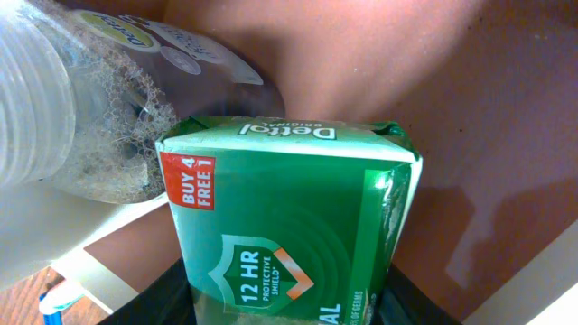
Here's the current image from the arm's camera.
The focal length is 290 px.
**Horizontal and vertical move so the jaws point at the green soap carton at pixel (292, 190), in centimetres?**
Approximately 0.2 cm right and 4.2 cm up.

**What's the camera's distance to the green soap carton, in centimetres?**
That's 5.8 cm.

